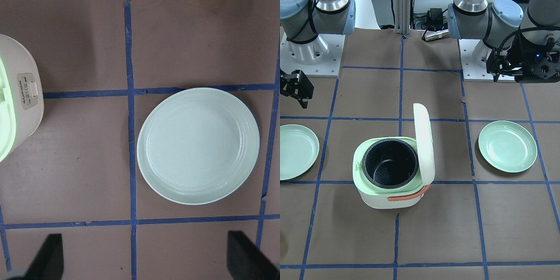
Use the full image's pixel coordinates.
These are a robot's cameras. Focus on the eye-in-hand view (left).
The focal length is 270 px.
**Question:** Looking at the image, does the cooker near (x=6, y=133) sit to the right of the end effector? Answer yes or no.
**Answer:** no

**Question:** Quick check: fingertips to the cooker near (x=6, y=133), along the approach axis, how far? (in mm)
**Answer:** 136

